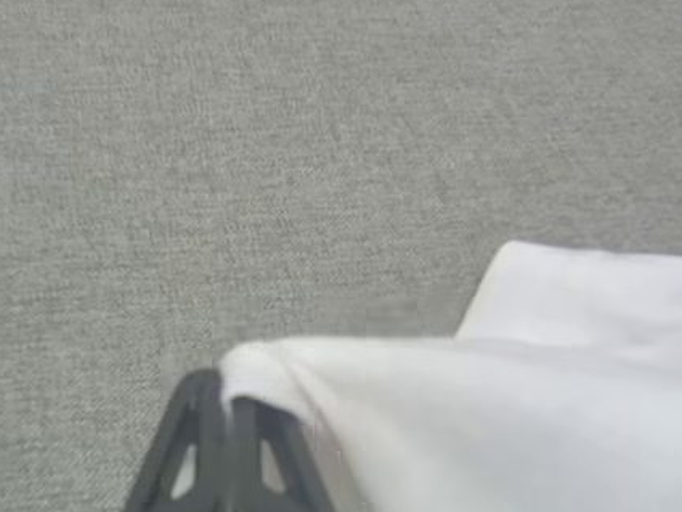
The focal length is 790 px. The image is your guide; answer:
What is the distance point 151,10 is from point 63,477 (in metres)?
0.137

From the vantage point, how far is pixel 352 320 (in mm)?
158

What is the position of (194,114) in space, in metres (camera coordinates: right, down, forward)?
(-0.035, -0.034, 0.190)

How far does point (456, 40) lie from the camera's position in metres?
0.228

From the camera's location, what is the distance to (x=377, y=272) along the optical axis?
16.8 centimetres

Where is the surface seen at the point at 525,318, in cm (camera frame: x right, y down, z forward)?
(3.5, 1.2, 15.5)

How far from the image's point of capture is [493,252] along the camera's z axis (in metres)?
0.177

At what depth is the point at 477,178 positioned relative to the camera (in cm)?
19.1

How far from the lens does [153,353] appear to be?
5.71 inches

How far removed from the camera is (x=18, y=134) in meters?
0.176

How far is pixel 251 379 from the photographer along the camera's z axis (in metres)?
0.094

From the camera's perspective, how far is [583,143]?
207 millimetres

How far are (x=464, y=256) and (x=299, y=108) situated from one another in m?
0.057

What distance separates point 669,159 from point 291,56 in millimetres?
100

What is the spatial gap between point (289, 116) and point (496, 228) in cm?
5.6

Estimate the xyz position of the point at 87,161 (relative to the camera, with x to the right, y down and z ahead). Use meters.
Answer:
(-0.057, -0.022, 0.174)
